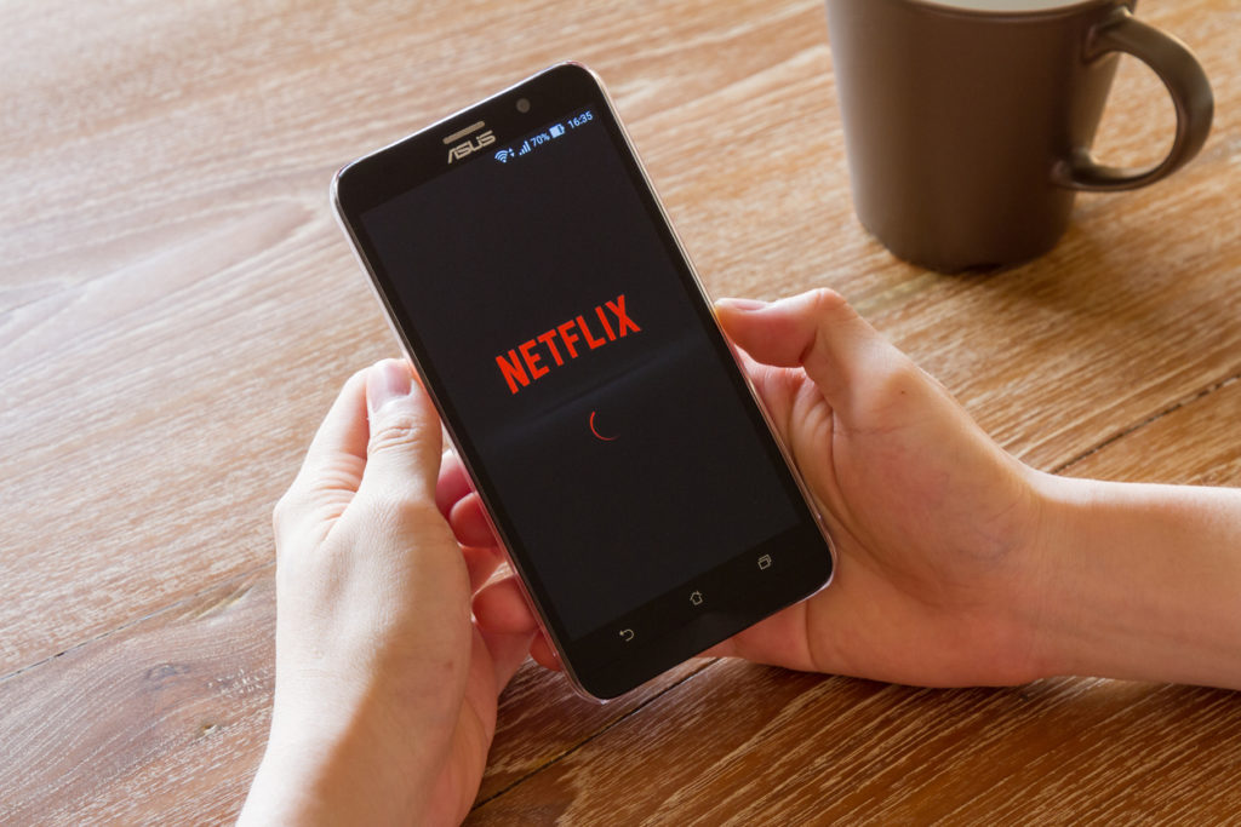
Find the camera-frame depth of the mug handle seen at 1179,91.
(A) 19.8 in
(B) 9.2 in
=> (A)
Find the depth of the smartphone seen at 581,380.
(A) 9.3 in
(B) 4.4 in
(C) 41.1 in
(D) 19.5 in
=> (D)
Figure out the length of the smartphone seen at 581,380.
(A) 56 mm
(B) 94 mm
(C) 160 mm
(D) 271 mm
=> (C)
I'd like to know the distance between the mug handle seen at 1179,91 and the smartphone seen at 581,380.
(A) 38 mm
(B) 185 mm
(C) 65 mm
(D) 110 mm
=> (B)
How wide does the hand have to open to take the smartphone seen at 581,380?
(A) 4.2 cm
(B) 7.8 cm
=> (B)
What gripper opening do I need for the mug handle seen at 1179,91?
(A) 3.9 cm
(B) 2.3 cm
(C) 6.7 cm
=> (A)
